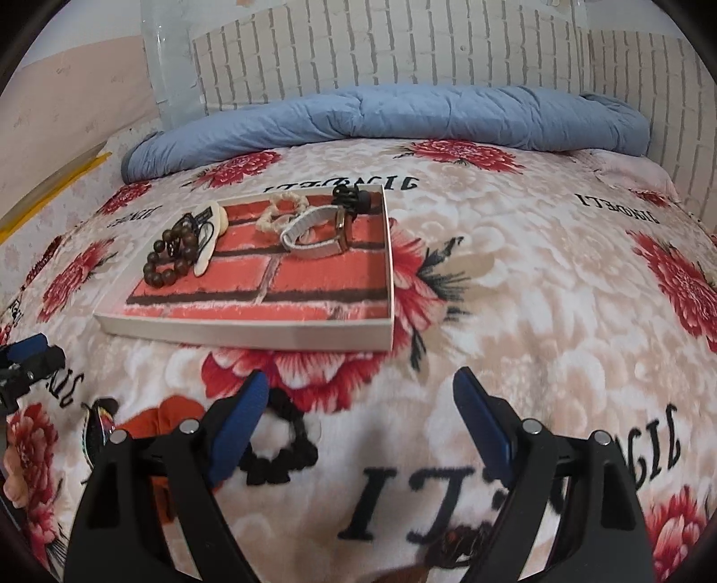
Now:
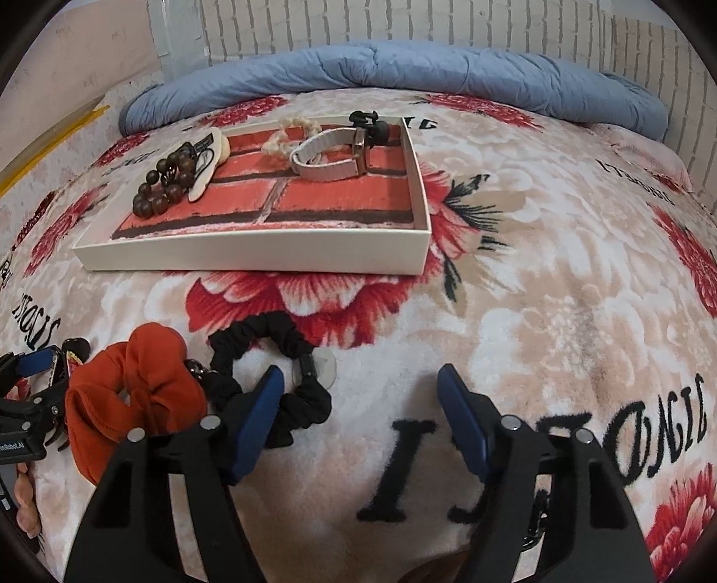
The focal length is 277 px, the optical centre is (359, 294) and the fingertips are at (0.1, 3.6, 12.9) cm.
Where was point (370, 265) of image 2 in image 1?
[349, 346]
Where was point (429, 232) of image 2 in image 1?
[393, 320]
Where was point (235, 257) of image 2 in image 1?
[240, 340]
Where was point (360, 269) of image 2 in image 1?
[342, 348]
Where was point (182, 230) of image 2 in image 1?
[192, 306]
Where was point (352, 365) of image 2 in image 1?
[334, 426]
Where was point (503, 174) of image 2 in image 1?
[476, 235]
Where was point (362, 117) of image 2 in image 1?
[344, 191]
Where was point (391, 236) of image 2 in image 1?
[364, 327]
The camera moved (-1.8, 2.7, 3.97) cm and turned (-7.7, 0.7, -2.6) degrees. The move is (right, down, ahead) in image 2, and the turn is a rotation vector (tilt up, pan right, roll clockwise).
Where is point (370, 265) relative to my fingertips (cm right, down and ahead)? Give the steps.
In image 1: (349, 346)
Lens distortion: small
With the camera's turn undone = (349, 346) rotated by (7.7, -0.7, 2.6) degrees = (344, 308)
Parallax in y = 308 - 265 = 43 px
Pixels from centre = 308 - 294 = 14 px
Depth = (focal length * move down - pixels from centre * move ahead) / parallax = (277 * 2.7 - 14 * 3.97) / 43 = (747.9 - 55.58) / 43 = 692.32 / 43 = 16.1 cm
Right of the camera = (x - centre x) * depth / focal length = (370 - 359) * 16.1 / 277 = 0.6 cm
Down from the camera = (y - centre y) * depth / focal length = (265 - 294) * 16.1 / 277 = -1.7 cm
Offset = (right, down, depth) - fingertips = (0.6, -1.7, 16.1) - (0.1, 3.6, 12.9) = (0.5, -5.3, 3.2) cm
Between the fingers? no
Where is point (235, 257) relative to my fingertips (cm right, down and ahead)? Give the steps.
In image 1: (240, 340)
Lens distortion: too large to triangulate
Depth ~ 16.0 cm
Right of the camera ~ -7.8 cm
Down from the camera ~ -2.3 cm
Offset = (right, down, depth) - fingertips = (-7.8, -2.3, 16.0) - (0.1, 3.6, 12.9) = (-7.9, -5.9, 3.1) cm
Between the fingers? no
